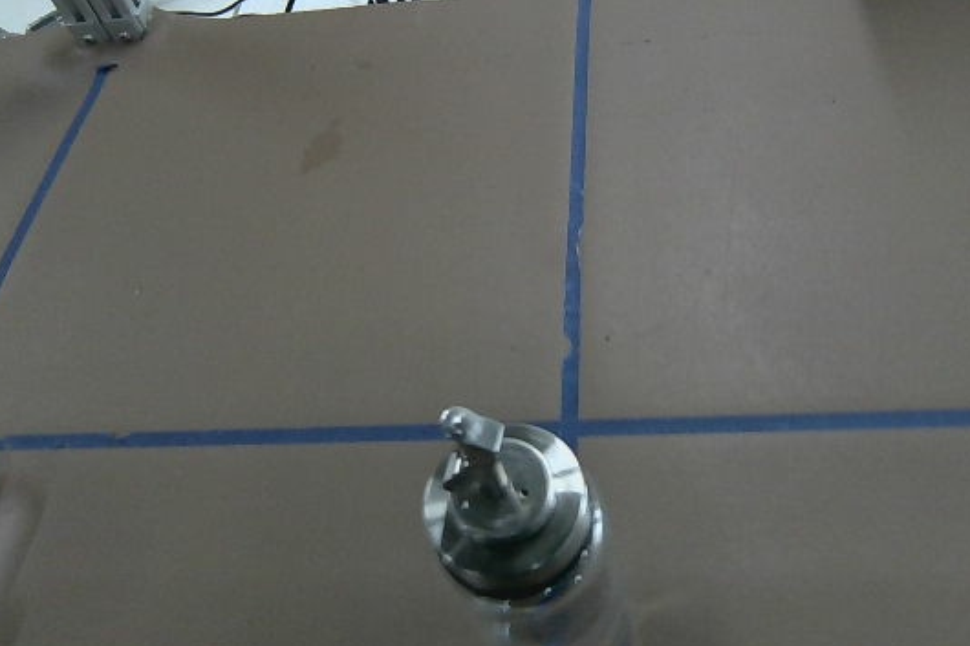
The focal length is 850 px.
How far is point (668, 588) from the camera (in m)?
0.400
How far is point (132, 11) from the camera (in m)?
0.698
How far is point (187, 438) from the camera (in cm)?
48.3
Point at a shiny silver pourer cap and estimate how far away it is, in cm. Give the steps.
Pixel: (509, 502)
Endpoints: (490, 596), (526, 424)
Apparent size = √((526 − 490)² + (596 − 424)²) = 176 px
Physical size ≈ 5.4 cm
Depth = focal length × physical size ÷ apparent size = 850 × 5.4 ÷ 176 = 26.1 cm
